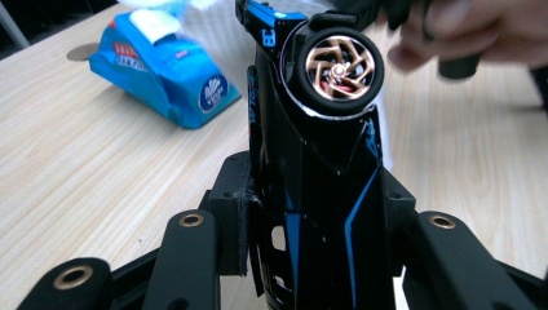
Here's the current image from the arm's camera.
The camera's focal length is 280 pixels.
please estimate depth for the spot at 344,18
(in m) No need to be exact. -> Around 0.07 m.
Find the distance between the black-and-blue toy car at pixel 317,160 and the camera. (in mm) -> Around 72 mm.
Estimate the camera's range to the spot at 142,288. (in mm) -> Around 65 mm.
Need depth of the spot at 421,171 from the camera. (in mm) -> Around 220 mm.
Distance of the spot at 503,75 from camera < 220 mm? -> No.
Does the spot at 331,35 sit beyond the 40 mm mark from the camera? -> Yes.
